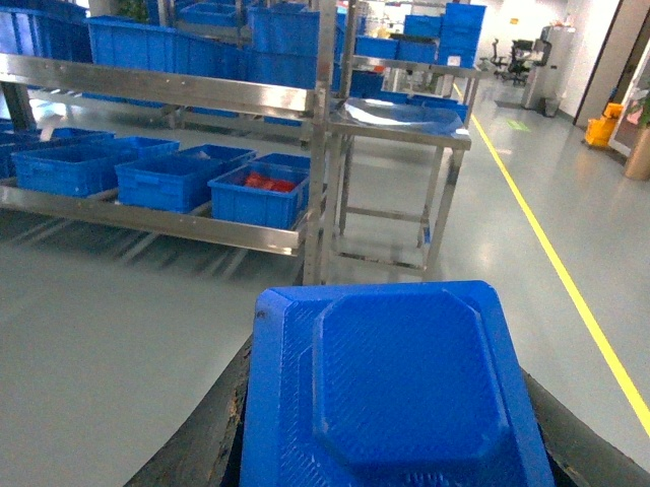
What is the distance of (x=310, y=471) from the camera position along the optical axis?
0.198ft

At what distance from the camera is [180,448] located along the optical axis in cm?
6.3

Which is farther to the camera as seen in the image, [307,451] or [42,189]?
[42,189]

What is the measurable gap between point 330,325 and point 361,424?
1.6 centimetres

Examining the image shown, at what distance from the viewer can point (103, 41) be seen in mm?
1493

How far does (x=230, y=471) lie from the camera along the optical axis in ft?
0.197

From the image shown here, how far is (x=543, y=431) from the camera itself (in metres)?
0.066

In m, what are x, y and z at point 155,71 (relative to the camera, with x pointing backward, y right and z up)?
(-1.452, -0.634, 0.650)

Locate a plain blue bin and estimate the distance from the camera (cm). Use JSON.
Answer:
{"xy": [168, 182], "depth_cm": 172.7}

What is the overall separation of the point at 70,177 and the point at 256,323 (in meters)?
2.015

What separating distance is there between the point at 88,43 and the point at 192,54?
457mm

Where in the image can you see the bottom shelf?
(153, 217)

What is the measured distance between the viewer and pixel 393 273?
7.057ft

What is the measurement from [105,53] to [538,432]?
6.110 ft

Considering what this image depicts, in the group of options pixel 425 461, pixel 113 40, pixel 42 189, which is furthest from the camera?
pixel 42 189

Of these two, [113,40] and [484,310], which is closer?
[484,310]

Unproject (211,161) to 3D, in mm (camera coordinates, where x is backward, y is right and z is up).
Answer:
(-2116, -632, 476)

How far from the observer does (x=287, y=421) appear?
0.206 feet

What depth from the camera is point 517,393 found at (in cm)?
6.7
